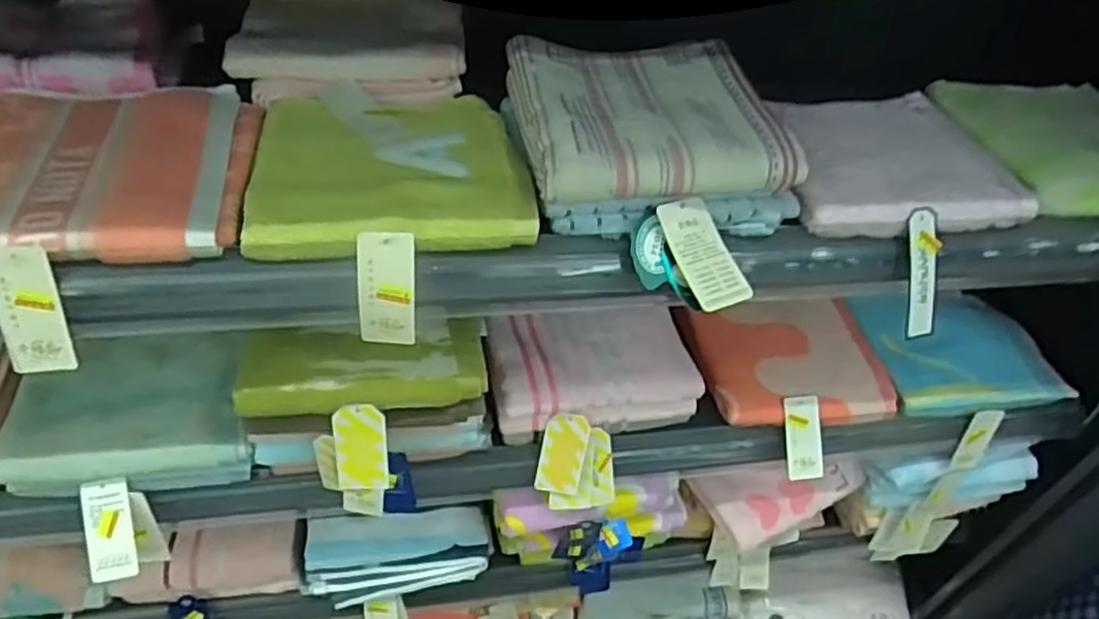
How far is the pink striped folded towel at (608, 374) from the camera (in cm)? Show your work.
Endpoints: (490, 387), (693, 362)
Actual span ≈ 19.3 cm
Apparent span = √((693 − 490)² + (387 − 362)²) = 205 px
Focal length ≈ 690 px
Distance = focal length × actual span / apparent span = 690 × 19.3 / 205 = 65.0 cm
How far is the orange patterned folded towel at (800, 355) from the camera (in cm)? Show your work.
Endpoints: (675, 310), (896, 412)
Actual span ≈ 25.2 cm
Apparent span = √((896 − 675)² + (412 − 310)²) = 243 px
Distance = focal length × actual span / apparent span = 690 × 25.2 / 243 = 71.6 cm
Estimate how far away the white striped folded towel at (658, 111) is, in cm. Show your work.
Endpoints: (520, 135), (794, 135)
Actual span ≈ 20.0 cm
Apparent span = 794 − 520 = 274 px
Distance = focal length × actual span / apparent span = 690 × 20.0 / 274 = 50.4 cm
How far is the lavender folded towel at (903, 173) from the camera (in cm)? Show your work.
Endpoints: (799, 217), (1037, 201)
Actual span ≈ 18.9 cm
Apparent span = √((1037 − 799)² + (217 − 201)²) = 239 px
Distance = focal length × actual span / apparent span = 690 × 18.9 / 239 = 54.6 cm
